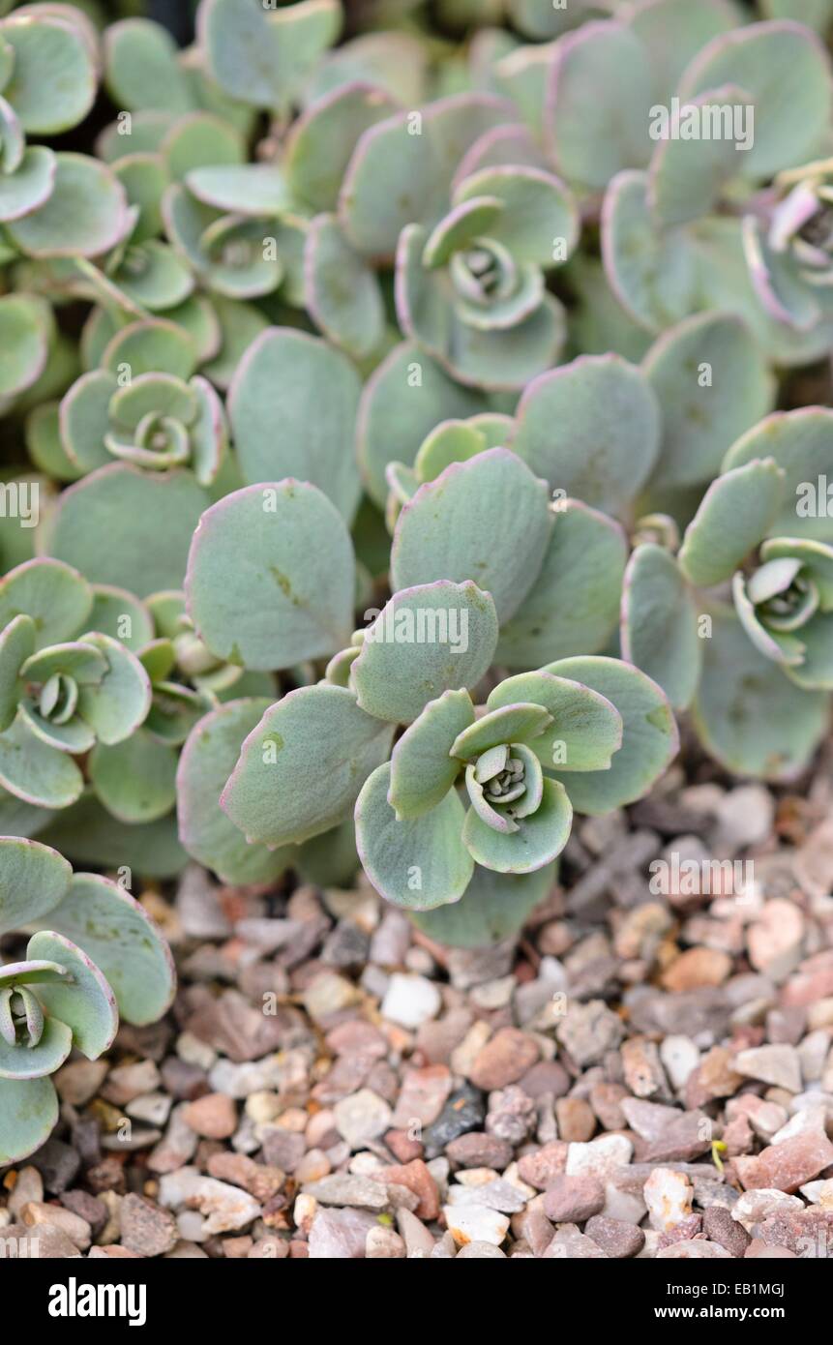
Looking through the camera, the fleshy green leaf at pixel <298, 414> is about 278 millimetres away.
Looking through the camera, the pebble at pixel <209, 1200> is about 251 millimetres away.
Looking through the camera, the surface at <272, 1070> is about 267 millimetres away.
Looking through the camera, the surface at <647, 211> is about 297 millimetres away.
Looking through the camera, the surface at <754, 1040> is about 267 millimetres away.
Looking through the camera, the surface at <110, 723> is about 255 millimetres away.
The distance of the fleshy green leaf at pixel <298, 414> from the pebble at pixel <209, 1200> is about 105 millimetres.
